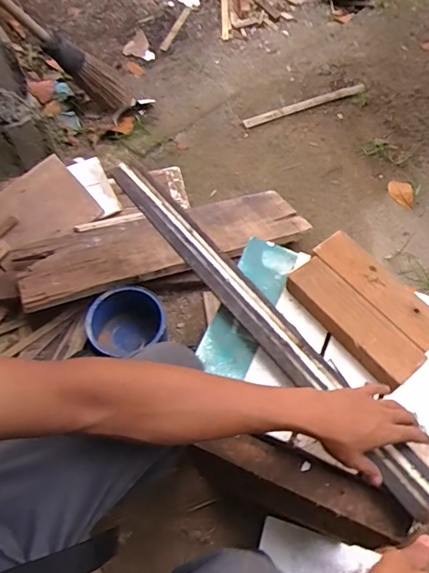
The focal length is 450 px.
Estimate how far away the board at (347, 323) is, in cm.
62.6
